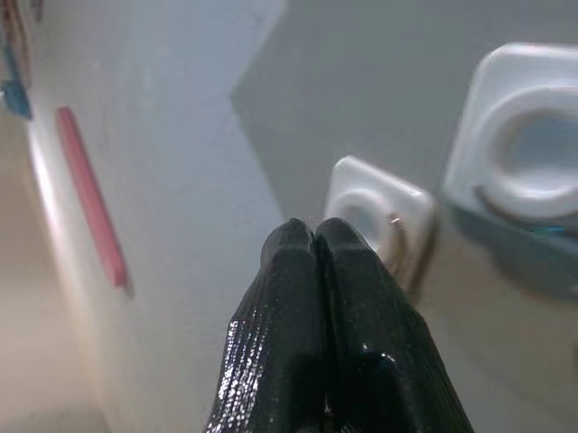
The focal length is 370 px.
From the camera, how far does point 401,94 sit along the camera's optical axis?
4.28 inches

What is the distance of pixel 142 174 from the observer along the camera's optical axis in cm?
33.0

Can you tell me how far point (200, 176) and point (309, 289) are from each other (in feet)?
0.595

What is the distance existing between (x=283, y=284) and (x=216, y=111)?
0.503ft

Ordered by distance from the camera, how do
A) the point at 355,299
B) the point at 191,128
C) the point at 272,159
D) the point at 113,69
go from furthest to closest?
the point at 113,69 → the point at 191,128 → the point at 272,159 → the point at 355,299

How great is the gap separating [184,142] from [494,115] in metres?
0.197

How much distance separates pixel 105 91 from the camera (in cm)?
35.6

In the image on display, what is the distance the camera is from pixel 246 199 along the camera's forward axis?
197 mm

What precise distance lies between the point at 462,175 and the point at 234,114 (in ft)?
0.408

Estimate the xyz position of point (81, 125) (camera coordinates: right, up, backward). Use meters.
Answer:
(-0.275, 0.114, -0.482)

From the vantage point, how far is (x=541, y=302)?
91 millimetres

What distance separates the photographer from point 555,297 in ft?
0.290

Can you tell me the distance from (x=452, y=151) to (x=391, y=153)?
0.067ft

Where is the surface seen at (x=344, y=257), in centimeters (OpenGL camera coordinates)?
(1.1, -0.9, -7.4)

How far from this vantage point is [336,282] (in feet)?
0.225

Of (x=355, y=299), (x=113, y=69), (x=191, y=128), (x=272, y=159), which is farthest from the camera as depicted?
(x=113, y=69)

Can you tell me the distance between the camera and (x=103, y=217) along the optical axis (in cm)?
49.5

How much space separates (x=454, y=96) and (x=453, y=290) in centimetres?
5.7

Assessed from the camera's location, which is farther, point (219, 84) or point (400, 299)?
point (219, 84)

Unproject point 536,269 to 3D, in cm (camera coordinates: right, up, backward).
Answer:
(6.1, -1.4, -9.0)

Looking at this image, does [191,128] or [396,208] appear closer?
[396,208]

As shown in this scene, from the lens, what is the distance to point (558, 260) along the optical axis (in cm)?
8.6

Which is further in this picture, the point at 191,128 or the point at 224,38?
the point at 191,128
